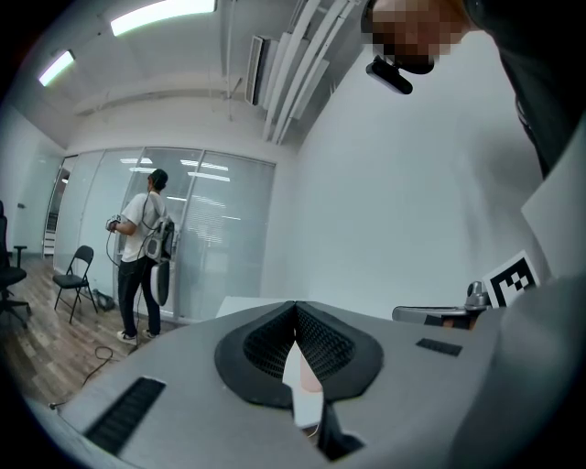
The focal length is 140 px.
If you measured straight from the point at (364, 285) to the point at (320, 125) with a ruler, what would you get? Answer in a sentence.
The vector from the point at (364, 285) to the point at (320, 125) has a length of 5.2 ft.

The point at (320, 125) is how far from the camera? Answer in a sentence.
From where the picture was taken, the point at (320, 125) is about 4.2 ft away.

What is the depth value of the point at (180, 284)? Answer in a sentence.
The estimated depth of the point at (180, 284) from the camera is 4.6 ft.

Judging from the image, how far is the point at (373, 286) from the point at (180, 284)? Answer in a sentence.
The straight-line distance between the point at (373, 286) and the point at (180, 284) is 6.6 ft.

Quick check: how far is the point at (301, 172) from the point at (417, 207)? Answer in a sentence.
A string stretched from the point at (301, 172) to the point at (417, 207) would measure 4.9 ft.

